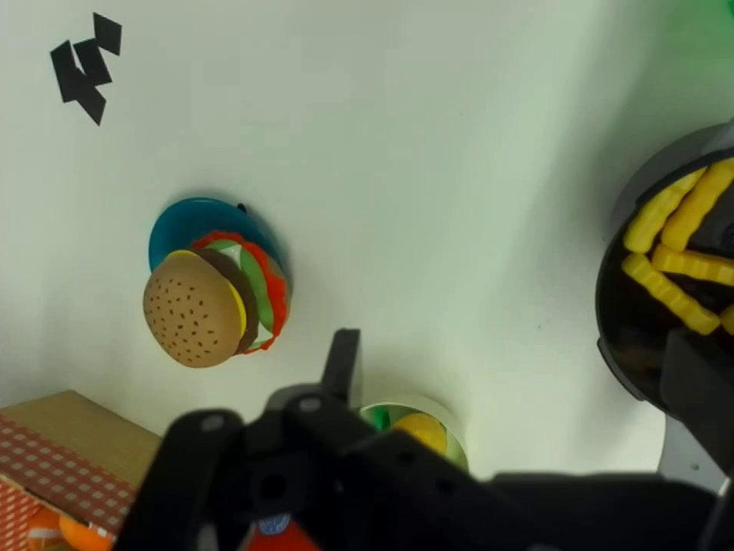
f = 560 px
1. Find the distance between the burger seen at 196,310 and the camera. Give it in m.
About 0.300 m from the camera.
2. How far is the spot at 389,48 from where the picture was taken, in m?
I'd estimate 0.286 m.
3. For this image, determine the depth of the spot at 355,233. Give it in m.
Close to 0.329 m.
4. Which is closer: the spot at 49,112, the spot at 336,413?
That would be the spot at 336,413.
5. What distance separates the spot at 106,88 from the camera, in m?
Close to 0.356 m.
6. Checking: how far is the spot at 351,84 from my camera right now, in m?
I'd say 0.299 m.
